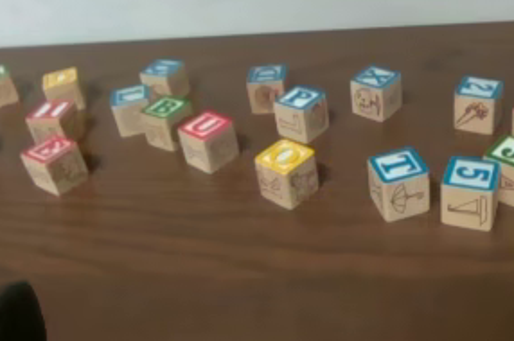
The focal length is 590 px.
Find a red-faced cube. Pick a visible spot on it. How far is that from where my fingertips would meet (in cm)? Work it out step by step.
Where the fingertips would meet: pixel (325, 331), depth ≈ 9.5 cm
Red-faced cube: pixel (211, 148), depth ≈ 41.4 cm
Ahead = object depth − fingertip depth = 41.4 − 9.5 = 31.9 cm
Right of the fingertips ≈ -8.2 cm
Down from the fingertips ≈ -1.3 cm
Distance = √(ahead² + right² + down²) = √(31.9² + (-8.2)² + (-1.3)²) = 33.0 cm
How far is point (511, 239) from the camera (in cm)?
33.3
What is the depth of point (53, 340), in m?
0.308
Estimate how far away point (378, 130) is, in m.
0.445
